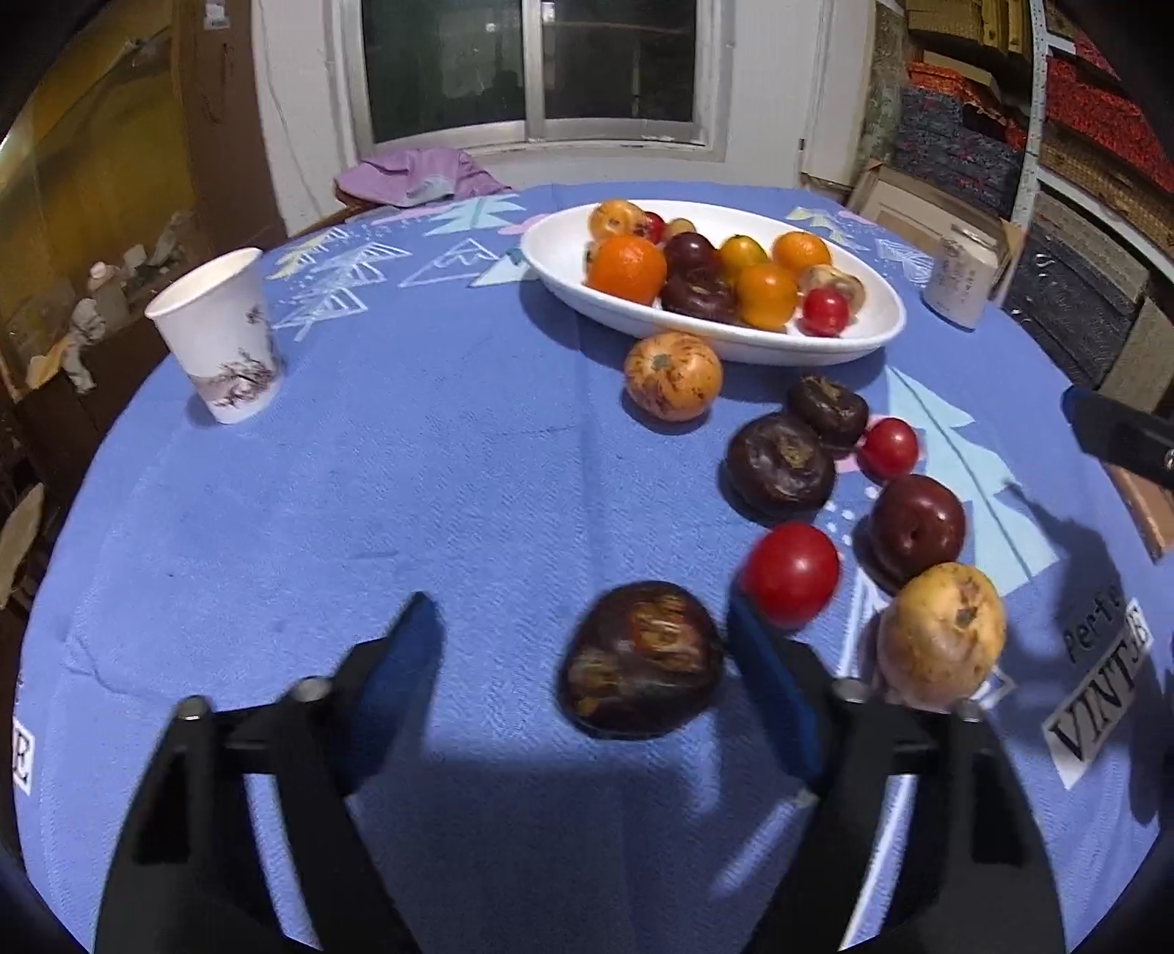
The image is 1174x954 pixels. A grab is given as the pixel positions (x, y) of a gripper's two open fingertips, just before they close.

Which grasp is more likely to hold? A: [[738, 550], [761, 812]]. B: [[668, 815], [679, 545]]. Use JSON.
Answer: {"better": "B", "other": "misses"}

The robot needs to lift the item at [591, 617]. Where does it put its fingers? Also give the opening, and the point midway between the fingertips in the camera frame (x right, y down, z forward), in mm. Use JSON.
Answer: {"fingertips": [[536, 633], [743, 696]], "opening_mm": 61, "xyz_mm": [16, 51, 116]}

